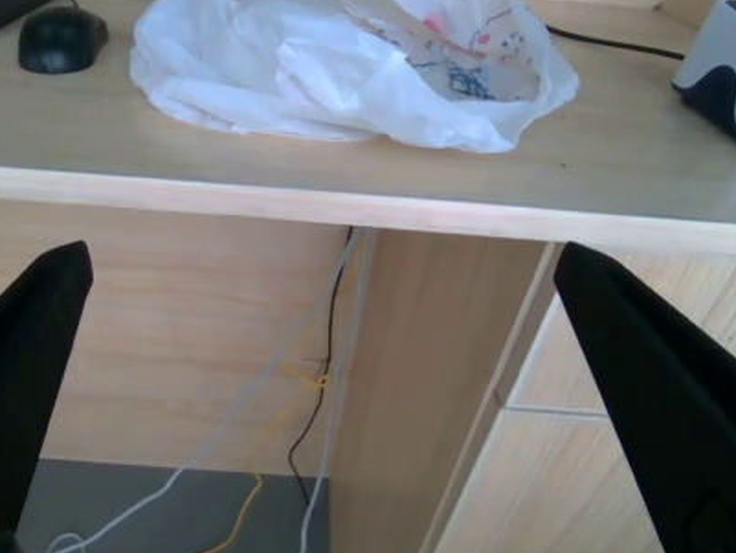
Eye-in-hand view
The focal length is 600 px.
Find which of point 522,81 and point 101,331 lies farther from the camera. My answer is point 101,331.
Depth ordering question: point 316,410 in front of point 674,263 relative to the camera? Nope
Give me the depth of point 404,283. About 668 mm from the camera.
How far are point 316,410 and point 696,267 from each other? They're about 781 mm apart.
Report the depth value at point 696,267. I'd say 349 mm.
If I'm looking through this camera, how far away is point 432,177? About 324 mm.
